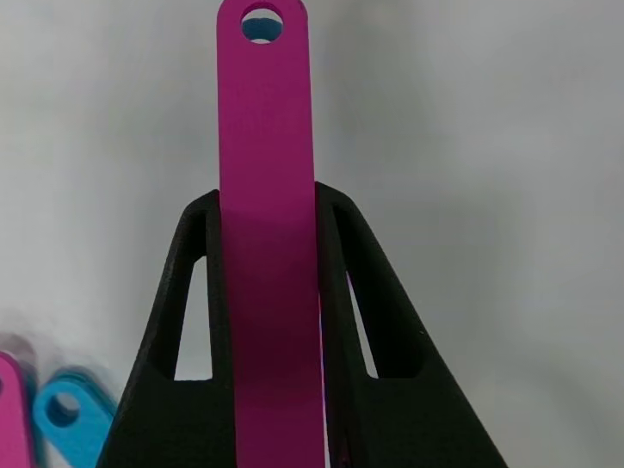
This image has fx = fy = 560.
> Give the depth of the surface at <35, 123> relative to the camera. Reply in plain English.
The surface at <35, 123> lies at roughly 6.1 inches from the camera.
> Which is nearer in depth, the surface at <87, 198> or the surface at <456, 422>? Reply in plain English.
Comparing how far the surface at <87, 198> and the surface at <456, 422> are from the camera, the nearer is the surface at <456, 422>.
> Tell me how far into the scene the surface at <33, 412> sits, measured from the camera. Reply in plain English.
The estimated depth of the surface at <33, 412> from the camera is 5.9 inches.
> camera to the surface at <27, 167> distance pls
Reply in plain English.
The camera depth at the surface at <27, 167> is 6.1 inches.
